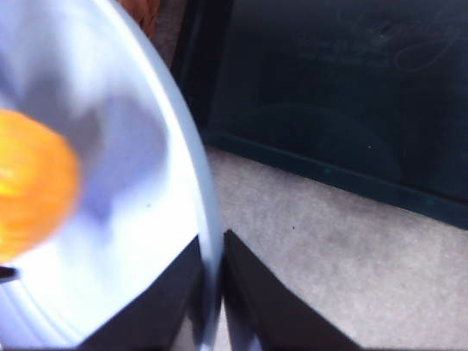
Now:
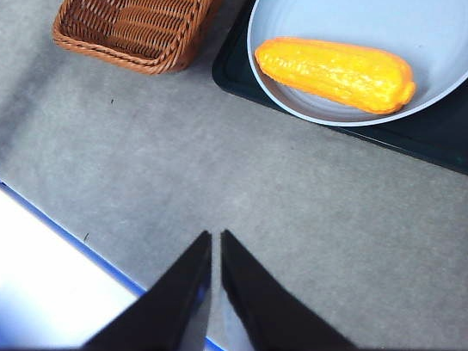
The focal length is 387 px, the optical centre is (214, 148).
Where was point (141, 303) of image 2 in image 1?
on the gripper
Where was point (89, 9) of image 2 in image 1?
hidden
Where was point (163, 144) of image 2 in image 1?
hidden
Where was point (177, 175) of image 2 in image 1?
hidden
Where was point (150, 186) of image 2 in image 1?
hidden
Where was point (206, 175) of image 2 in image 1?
hidden
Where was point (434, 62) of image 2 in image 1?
out of view
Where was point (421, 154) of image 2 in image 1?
out of view
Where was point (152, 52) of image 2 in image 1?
hidden
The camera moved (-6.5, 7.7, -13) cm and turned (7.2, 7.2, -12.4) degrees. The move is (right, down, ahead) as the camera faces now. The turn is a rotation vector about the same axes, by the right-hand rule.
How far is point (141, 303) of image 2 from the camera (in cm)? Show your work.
Match in image 1: it moves with the camera, so can't triangulate
Depth ≈ 7.9 cm
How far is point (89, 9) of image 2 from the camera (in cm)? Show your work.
Match in image 1: hidden, so can't triangulate
Depth ≈ 47.1 cm
